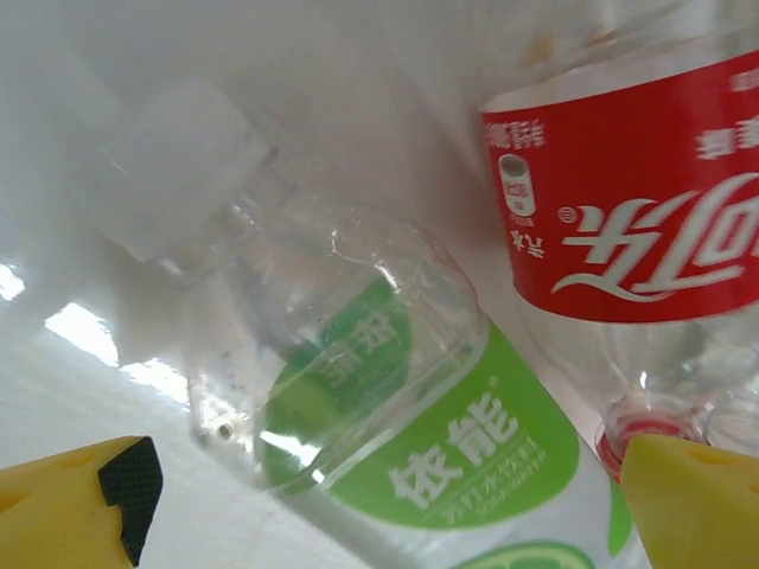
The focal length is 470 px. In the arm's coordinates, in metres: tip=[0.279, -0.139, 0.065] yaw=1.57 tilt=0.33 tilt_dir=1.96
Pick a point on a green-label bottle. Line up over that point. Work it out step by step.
Green-label bottle: pixel (403, 427)
Spot straight below the gripper: (388, 457)
Gap right in the picture ~ 0.002 m
Gap up in the picture ~ 0.011 m
Picture right, in the arm's axes = (cos(yaw), sin(yaw)) = (cos(1.57), sin(1.57)) = (0.001, 1.000)
Picture up, in the arm's axes = (-sin(yaw), cos(yaw)) = (-1.000, 0.001)
Move = gap right * picture right + gap up * picture up = 0.002 * (0.001, 1.000) + 0.011 * (-1.000, 0.001) = (-0.011, 0.002) m
Goal = tip + move = (0.279, -0.139) + (-0.011, 0.002) = (0.268, -0.137) m
Length of the move = sqrt((-0.011)**2 + 0.002**2) = 0.011 m
Lined up already (within 0.02 m)? 0.011 < 0.02, so yes
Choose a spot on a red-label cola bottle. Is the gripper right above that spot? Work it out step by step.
Red-label cola bottle: pixel (629, 227)
Spot straight below the gripper: (388, 457)
Gap right in the picture ~ 0.045 m
Gap up in the picture ~ 0.045 m
Picture right, in the arm's axes = (cos(yaw), sin(yaw)) = (cos(1.57), sin(1.57)) = (0.001, 1.000)
Picture up, in the arm's axes = (-sin(yaw), cos(yaw)) = (-1.000, 0.001)
Move = gap right * picture right + gap up * picture up = 0.045 * (0.001, 1.000) + 0.045 * (-1.000, 0.001) = (-0.045, 0.045) m
Goal = tip + move = (0.279, -0.139) + (-0.045, 0.045) = (0.234, -0.094) m
Length of the move = sqrt((-0.045)**2 + 0.045**2) = 0.064 m
Lined up (within 0.02 m)? 0.064 >= 0.02, so no
